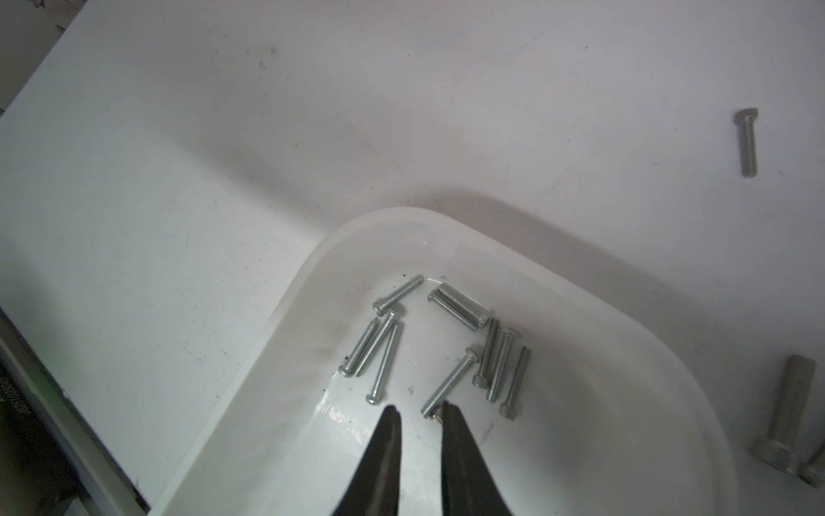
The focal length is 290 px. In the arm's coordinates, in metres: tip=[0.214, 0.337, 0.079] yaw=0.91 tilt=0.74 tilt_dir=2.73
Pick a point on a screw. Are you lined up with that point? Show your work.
Screw: at (471, 357)
Where the gripper would land if lowered straight down: (439, 388)
Offset right in the picture ≈ 0.017 m
Offset up in the picture ≈ 0.016 m
Picture right, in the arm's axes = (cos(yaw), sin(yaw)) = (cos(0.91), sin(0.91)) = (0.614, 0.790)
Picture up, in the arm's axes = (-sin(yaw), cos(yaw)) = (-0.790, 0.614)
Move = offset right × picture right + offset up × picture up = 0.017 × (0.614, 0.790) + 0.016 × (-0.790, 0.614) = (-0.002, 0.023) m
Goal = tip + move = (0.214, 0.337) + (-0.002, 0.023) = (0.212, 0.360) m
Distance to move = √((-0.002)² + 0.023²) = 0.023 m
Lined up (within 0.02 m)? 0.023 ≥ 0.02, so no
